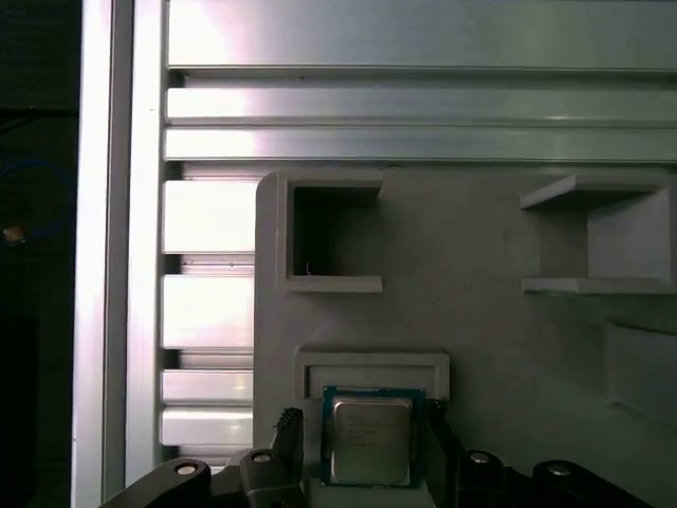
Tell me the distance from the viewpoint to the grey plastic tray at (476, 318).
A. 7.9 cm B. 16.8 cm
B
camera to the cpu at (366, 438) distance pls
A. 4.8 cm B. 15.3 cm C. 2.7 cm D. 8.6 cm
B
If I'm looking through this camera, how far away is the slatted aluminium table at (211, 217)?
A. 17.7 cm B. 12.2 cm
A
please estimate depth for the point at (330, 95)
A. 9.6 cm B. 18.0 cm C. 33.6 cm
B
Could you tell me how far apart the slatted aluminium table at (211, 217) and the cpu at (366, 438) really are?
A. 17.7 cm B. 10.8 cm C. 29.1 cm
B
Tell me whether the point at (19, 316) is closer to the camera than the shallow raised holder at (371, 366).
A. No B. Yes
A
